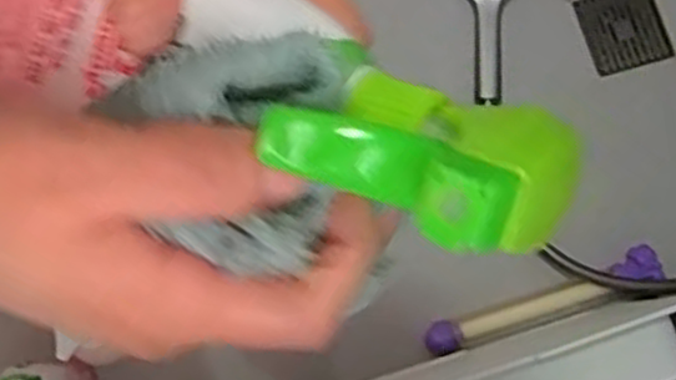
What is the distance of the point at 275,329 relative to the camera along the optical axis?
0.692ft

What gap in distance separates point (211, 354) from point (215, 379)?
0.030 m

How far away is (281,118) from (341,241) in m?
0.037

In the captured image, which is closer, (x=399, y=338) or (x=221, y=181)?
(x=221, y=181)

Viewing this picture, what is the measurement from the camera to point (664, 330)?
74.6 cm

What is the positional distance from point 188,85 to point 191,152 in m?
0.018

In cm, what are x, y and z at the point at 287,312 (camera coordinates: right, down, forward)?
(-1.2, 2.9, 21.1)

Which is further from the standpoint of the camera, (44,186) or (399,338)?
(399,338)

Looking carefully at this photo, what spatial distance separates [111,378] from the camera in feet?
3.233

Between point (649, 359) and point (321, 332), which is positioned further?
point (649, 359)

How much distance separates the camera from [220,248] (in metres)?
0.206

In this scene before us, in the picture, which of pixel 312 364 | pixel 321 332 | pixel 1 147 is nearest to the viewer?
pixel 1 147

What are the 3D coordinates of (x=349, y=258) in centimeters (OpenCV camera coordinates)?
(0.3, 1.7, 21.6)

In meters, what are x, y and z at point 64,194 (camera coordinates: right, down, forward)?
(-0.060, 0.001, 0.192)

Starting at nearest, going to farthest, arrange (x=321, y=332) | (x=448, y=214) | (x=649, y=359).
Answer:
(x=448, y=214) < (x=321, y=332) < (x=649, y=359)

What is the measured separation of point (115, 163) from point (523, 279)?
84.5cm

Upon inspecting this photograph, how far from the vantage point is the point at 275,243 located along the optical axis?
0.199m

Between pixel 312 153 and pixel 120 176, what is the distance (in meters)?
0.042

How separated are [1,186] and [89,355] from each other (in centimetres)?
72.1

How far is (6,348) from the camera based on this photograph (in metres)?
1.018

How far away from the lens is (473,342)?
0.957m

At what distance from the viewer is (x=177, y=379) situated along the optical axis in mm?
979

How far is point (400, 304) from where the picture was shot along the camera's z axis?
99.9cm
